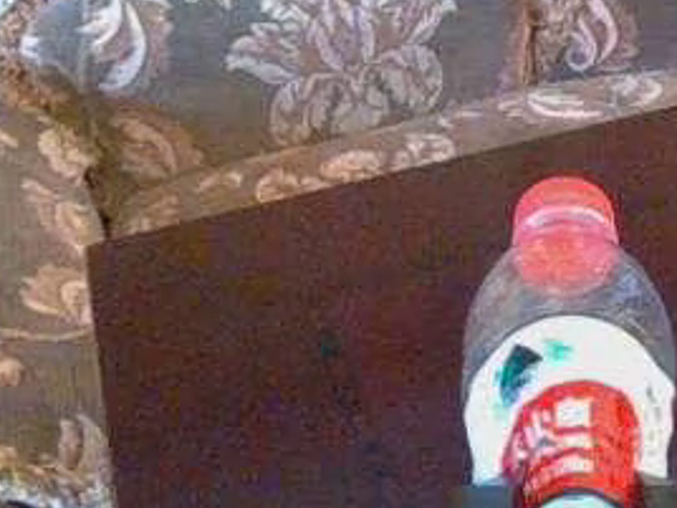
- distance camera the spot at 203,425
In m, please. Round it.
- 0.33m.
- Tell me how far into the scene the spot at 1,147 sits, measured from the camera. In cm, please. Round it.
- 110cm.
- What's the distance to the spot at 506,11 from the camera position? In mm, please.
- 1400mm.
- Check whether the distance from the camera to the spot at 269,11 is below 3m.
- Yes.
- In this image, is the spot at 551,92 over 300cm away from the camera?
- No.
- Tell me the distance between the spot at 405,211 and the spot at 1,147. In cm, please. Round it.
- 78cm.
